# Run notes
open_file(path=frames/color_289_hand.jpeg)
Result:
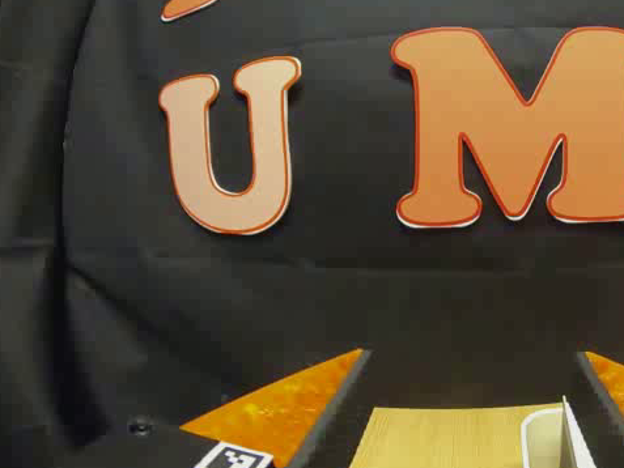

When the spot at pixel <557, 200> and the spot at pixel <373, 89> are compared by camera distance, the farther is the spot at pixel <373, 89>.
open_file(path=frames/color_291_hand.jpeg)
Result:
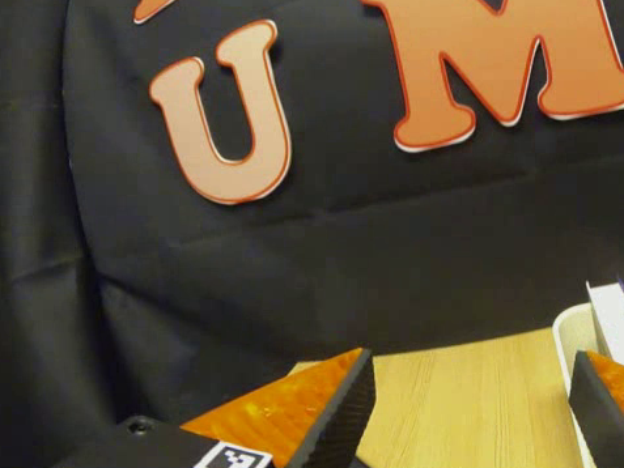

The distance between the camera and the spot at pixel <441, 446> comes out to 48.1 centimeters.
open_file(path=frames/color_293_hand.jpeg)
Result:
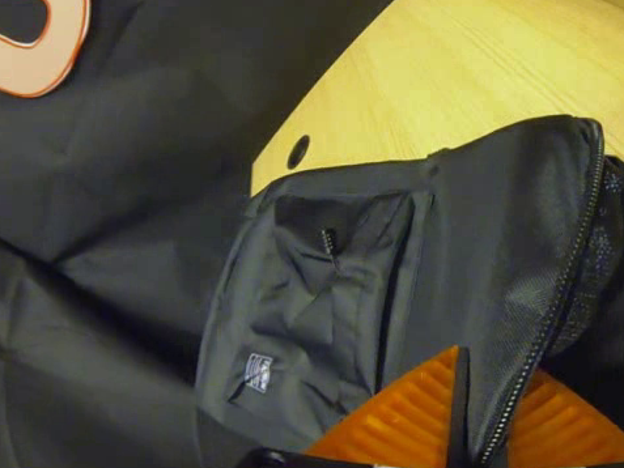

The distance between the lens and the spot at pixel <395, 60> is 46.9 centimeters.
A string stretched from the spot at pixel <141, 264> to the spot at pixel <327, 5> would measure 73.0 centimeters.
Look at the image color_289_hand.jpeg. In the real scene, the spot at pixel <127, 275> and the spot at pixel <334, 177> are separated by 57.0 centimeters, point to point.
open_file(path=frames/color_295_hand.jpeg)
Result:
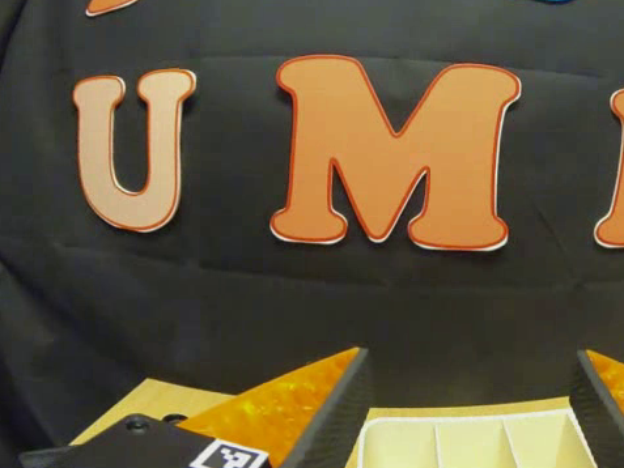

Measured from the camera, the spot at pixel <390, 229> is 64.8 centimeters away.
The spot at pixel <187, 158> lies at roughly 71.5 centimeters from the camera.
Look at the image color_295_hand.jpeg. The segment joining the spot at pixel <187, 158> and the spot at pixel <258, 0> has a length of 32.9 centimeters.
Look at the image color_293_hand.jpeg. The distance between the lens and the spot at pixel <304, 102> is 68.0 centimeters.
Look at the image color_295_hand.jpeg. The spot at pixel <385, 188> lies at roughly 63.2 centimeters from the camera.
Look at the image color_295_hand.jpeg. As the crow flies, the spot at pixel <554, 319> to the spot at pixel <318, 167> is 50.5 centimeters.
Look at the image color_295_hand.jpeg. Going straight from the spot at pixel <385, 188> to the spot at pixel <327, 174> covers 9.4 centimeters.
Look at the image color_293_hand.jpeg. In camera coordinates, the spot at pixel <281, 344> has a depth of 31.6 centimeters.
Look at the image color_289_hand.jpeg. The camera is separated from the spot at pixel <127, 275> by 89.6 centimeters.
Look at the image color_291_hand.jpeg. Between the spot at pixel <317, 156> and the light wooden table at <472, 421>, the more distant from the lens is the spot at pixel <317, 156>.
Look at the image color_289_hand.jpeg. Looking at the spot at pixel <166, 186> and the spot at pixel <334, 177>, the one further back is the spot at pixel <166, 186>.
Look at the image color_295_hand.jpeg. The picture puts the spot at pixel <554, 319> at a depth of 63.8 centimeters.
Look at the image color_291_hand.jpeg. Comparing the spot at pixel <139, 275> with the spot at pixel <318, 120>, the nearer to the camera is the spot at pixel <318, 120>.
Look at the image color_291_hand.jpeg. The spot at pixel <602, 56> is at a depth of 42.7 centimeters.
